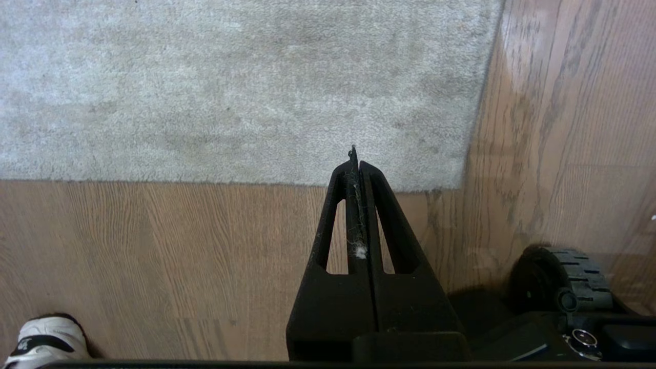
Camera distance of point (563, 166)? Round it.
48 cm.

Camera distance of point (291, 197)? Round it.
51 cm.

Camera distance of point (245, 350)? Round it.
66 cm.

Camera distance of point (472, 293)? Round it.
57 cm.

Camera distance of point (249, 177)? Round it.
49 cm.

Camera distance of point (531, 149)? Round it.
47 cm.

